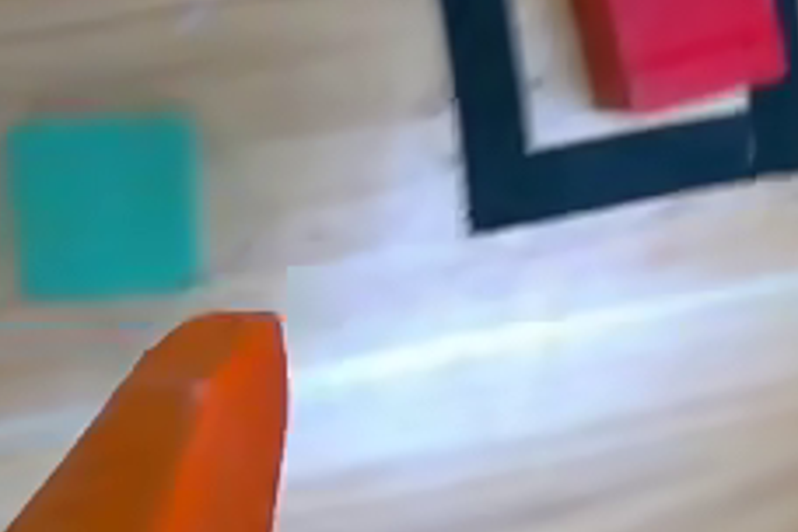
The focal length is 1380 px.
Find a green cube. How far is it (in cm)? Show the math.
Pixel: (103, 215)
Edges: (10, 211), (195, 201)
Size in the image = √((195 - 10)² + (211 - 201)²) = 185 px
Actual size ≈ 4.0 cm
Distance from the camera = focal length × actual size / size in the image = 1380 × 4.0 / 185 = 29.8 cm
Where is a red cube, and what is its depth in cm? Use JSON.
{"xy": [680, 12], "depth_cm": 33.4}
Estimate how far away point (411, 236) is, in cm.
36.7
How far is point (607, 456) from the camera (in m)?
0.389
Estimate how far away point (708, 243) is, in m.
0.387
